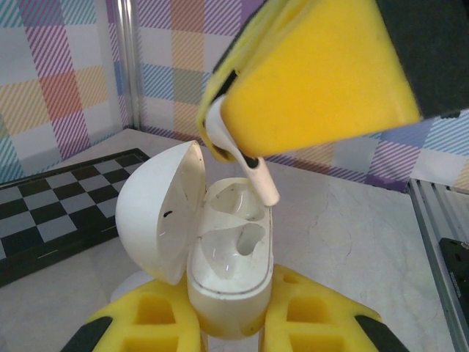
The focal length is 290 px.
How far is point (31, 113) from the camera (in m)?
0.555
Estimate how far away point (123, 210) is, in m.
0.063
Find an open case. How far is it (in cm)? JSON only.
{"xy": [229, 290], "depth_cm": 5.9}
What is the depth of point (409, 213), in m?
0.537
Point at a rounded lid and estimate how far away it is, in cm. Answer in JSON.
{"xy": [156, 220], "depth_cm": 5.6}
